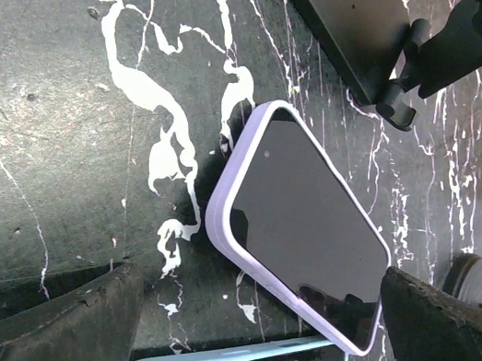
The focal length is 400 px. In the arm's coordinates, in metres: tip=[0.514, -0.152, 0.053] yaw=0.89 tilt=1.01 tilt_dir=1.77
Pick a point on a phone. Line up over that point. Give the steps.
Phone: at (291, 227)
Going straight down, the gripper lands at: (204, 256)
Error right in the picture ≈ 0.042 m
Error up in the picture ≈ 0.008 m
Picture right, in the arm's axes = (cos(yaw), sin(yaw)) = (cos(0.89), sin(0.89)) = (0.629, 0.777)
Picture up, in the arm's axes = (-sin(yaw), cos(yaw)) = (-0.777, 0.629)
Move = error right · picture right + error up · picture up = 0.042 · (0.629, 0.777) + 0.008 · (-0.777, 0.629) = (0.020, 0.038) m
Target = tip + move = (0.514, -0.152) + (0.020, 0.038) = (0.534, -0.114) m
Distance to move = √(0.020² + 0.038²) = 0.043 m
Already lined up (within 0.02 m)? 0.043 ≥ 0.02, so no
